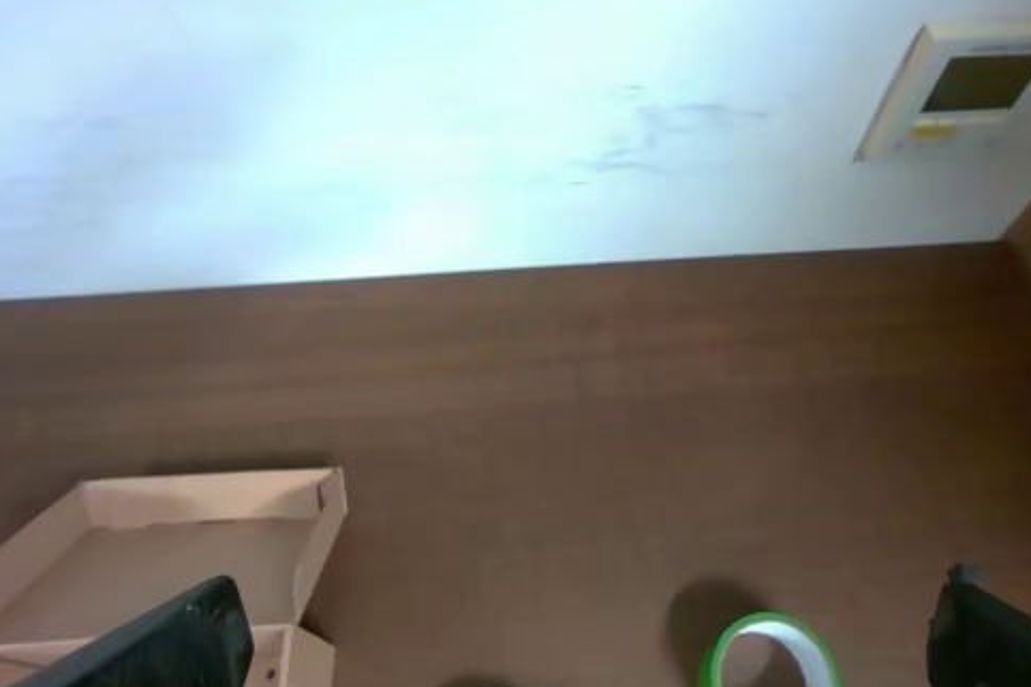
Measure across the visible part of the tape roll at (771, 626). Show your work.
Physical size ≈ 9.4 cm
Edge pixels: (700, 679), (837, 679)
Size in the image = 837 − 700 = 137 px
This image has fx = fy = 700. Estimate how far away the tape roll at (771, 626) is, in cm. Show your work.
Distance from the camera = focal length × physical size / size in the image = 700 × 9.4 / 137 = 48.0 cm
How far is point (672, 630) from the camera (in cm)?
53.4
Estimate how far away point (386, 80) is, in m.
0.491
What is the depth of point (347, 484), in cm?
57.7
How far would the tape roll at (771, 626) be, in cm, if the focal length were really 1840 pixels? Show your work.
Distance from the camera = focal length × physical size / size in the image = 1840 × 9.4 / 137 = 126.2 cm
